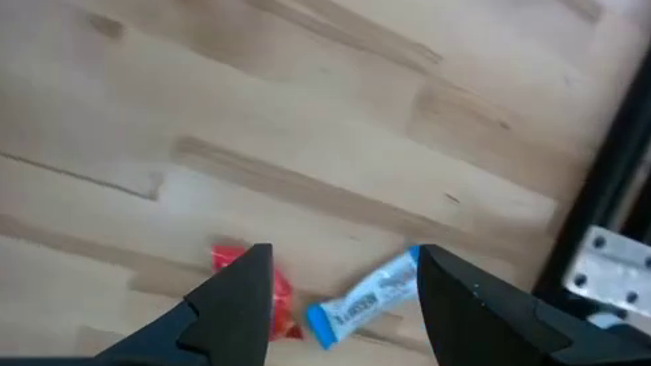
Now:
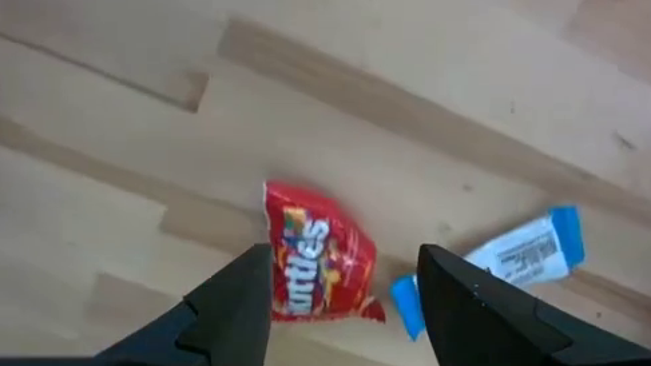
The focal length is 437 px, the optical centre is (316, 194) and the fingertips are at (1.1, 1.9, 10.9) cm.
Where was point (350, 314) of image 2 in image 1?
[278, 336]
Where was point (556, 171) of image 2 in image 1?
[410, 221]
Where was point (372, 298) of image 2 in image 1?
[293, 322]
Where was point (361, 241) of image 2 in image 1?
[281, 281]
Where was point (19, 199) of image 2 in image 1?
[14, 276]
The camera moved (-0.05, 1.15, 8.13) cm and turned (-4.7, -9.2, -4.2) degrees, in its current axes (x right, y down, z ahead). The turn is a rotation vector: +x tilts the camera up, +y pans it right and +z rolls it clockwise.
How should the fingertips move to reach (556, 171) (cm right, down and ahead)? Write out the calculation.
Same point in image 1: (410, 221)
Lens distortion: small
With the camera's turn undone = (410, 221) rotated by (4.7, 9.2, 4.2) degrees = (485, 195)
Parallax in x = 485 - 556 = -71 px
Pixels from centre = 485 - 316 = 169 px
Depth = (focal length · move right - pixels from centre · move ahead) / parallax = (437 · (-0.05) - 169 · 8.13) / (-71) = (-21.85 - 1373.97) / (-71) = -1395.82 / (-71) = 19.7 cm
Right of the camera = (x - centre x) · depth / focal length = (556 - 316) · 19.7 / 437 = 10.8 cm
Down from the camera = (y - centre y) · depth / focal length = (171 - 194) · 19.7 / 437 = -1.0 cm
From the fingertips = (right, down, depth) - fingertips = (10.8, -1.0, 19.7) - (1.1, 1.9, 10.9) = (9.7, -2.9, 8.8) cm
Would the fingertips close on that exact spot? no
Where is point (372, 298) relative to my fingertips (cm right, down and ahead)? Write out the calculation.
Same point in image 1: (293, 322)
Lens distortion: small
With the camera's turn undone = (293, 322) rotated by (4.7, 9.2, 4.2) degrees = (355, 285)
Parallax in x = 355 - 372 = -17 px
Pixels from centre = 355 - 316 = 39 px
Depth = (focal length · move right - pixels from centre · move ahead) / parallax = (437 · (-0.05) - 39 · 8.13) / (-17) = (-21.85 - 317.07) / (-17) = -338.92 / (-17) = 19.9 cm
Right of the camera = (x - centre x) · depth / focal length = (372 - 316) · 19.9 / 437 = 2.6 cm
Down from the camera = (y - centre y) · depth / focal length = (298 - 194) · 19.9 / 437 = 4.7 cm
From the fingertips = (right, down, depth) - fingertips = (2.6, 4.7, 19.9) - (1.1, 1.9, 10.9) = (1.5, 2.8, 9.0) cm
Would the fingertips close on that exact spot? no
